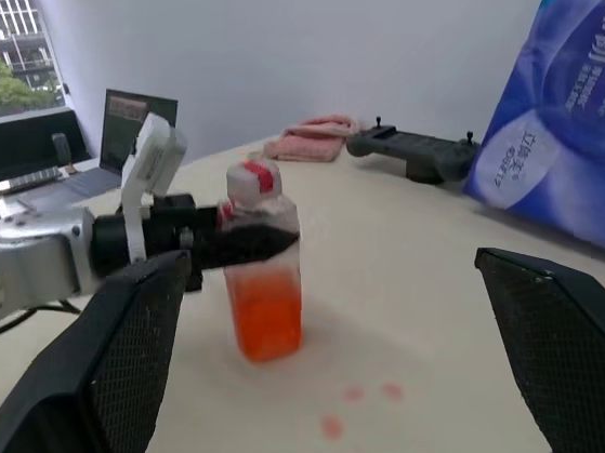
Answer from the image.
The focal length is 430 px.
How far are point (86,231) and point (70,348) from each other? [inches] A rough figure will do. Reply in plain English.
The vector from point (86,231) to point (70,348) has a length of 9 inches.

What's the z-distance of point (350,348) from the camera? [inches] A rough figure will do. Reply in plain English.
Point (350,348) appears at a camera distance of 15 inches.

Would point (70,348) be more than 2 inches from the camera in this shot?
Yes.

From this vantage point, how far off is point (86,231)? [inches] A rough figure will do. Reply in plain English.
Point (86,231) has a depth from the camera of 11 inches.

